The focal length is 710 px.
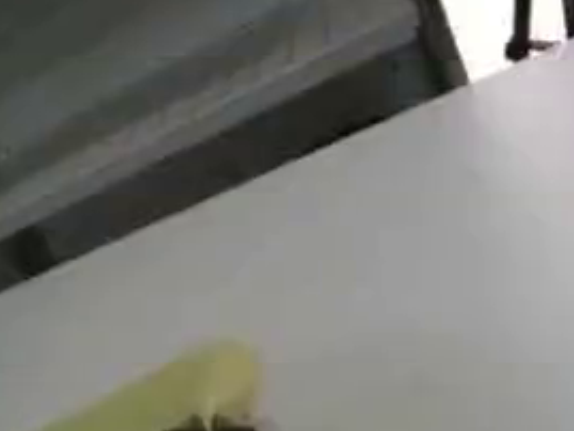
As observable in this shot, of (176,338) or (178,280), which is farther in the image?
(178,280)

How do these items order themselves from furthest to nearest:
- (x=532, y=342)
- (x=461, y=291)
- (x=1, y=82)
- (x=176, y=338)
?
(x=1, y=82) > (x=176, y=338) > (x=461, y=291) > (x=532, y=342)

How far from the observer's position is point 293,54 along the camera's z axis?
108.7 centimetres

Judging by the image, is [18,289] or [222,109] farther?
[222,109]

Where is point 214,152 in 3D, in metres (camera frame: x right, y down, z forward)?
(-0.149, -0.123, 1.429)

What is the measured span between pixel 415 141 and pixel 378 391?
234mm

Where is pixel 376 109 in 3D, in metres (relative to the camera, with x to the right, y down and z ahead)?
(0.161, -0.193, 1.383)

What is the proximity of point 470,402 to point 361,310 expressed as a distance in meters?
0.094

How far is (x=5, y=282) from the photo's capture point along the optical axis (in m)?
1.407

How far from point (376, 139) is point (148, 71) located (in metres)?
0.943

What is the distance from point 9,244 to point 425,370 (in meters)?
1.334

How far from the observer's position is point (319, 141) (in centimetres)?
140.9

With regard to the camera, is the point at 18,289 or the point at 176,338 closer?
the point at 176,338

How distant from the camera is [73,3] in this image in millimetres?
1335

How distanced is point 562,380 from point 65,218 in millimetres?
1365

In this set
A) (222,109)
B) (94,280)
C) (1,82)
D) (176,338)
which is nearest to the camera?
(176,338)

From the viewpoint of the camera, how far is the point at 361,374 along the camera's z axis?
1.077ft

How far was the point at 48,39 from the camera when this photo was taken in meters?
1.363

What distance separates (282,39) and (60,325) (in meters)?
0.765

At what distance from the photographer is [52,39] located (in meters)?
1.364

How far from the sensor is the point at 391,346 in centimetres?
33.6

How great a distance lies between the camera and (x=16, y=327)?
0.560 meters

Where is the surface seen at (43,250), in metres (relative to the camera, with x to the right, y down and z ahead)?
(-0.546, 0.077, 1.531)
